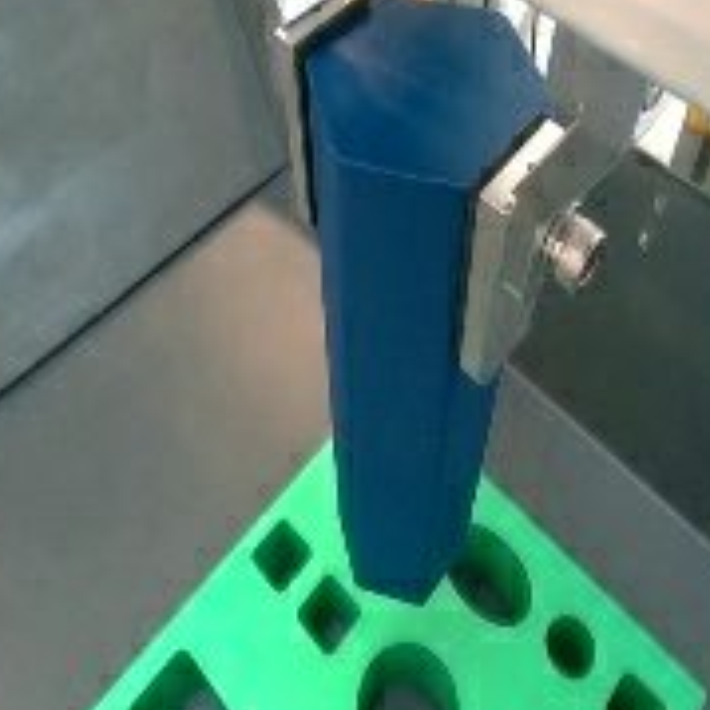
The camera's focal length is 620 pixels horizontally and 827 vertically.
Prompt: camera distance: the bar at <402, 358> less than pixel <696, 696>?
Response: Yep.

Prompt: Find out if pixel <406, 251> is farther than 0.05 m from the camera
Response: Yep.

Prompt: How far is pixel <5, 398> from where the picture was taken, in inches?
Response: 18.6 in.

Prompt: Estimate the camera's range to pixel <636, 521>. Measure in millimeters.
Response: 408 mm.

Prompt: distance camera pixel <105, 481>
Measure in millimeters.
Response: 436 mm.

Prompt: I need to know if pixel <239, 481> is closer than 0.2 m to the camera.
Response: Nope.

